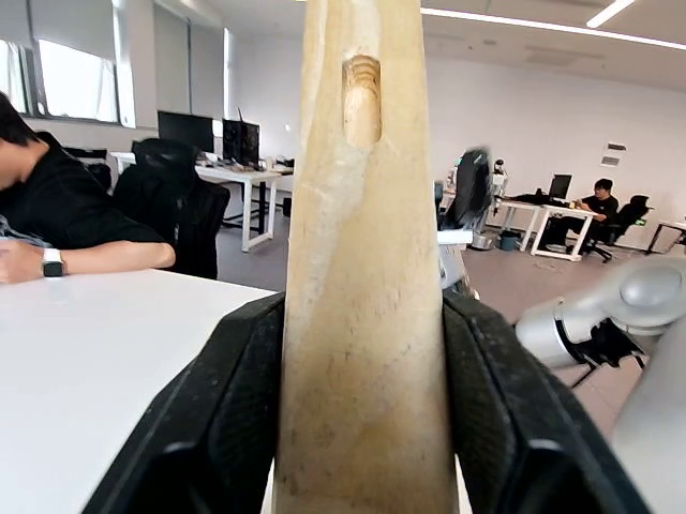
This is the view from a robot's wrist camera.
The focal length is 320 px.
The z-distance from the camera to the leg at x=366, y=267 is 0.076 metres.
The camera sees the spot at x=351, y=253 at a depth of 0.077 metres.
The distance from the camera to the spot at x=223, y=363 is 0.060 metres.
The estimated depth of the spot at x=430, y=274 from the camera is 0.076 metres.
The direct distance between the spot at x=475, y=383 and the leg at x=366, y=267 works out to 0.033 metres.
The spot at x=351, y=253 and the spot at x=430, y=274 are 0.019 metres apart.
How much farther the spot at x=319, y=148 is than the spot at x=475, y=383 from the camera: 0.020 metres.
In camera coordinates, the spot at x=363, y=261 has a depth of 0.076 metres.
